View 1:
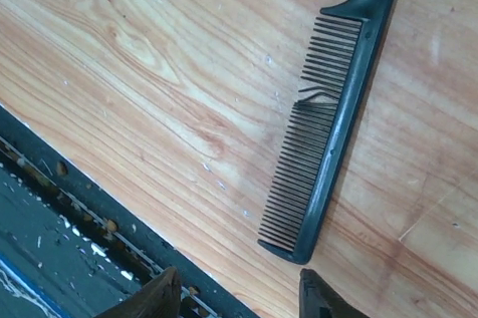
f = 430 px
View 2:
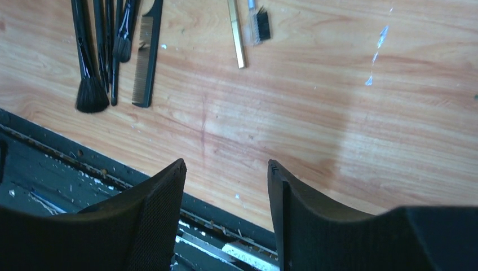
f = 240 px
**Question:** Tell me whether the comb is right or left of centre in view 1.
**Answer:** Right.

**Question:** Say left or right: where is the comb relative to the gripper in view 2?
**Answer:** Left.

